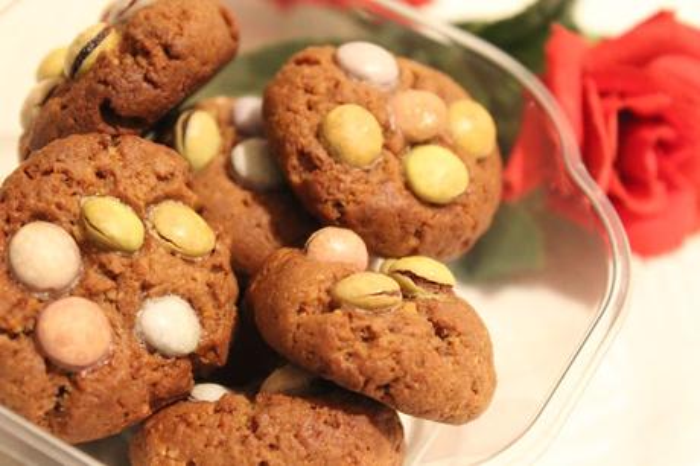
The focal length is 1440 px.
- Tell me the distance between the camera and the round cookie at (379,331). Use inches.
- About 11.6 inches.
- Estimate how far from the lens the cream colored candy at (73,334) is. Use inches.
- About 11.5 inches.
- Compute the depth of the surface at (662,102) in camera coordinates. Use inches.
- About 15.4 inches.
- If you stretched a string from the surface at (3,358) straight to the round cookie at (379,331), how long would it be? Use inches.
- About 3.0 inches.
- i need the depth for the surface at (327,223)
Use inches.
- About 13.1 inches.
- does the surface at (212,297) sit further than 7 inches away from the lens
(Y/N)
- Y.
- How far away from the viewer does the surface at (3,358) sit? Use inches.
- About 11.5 inches.
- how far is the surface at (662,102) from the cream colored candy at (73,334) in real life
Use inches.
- About 7.1 inches.
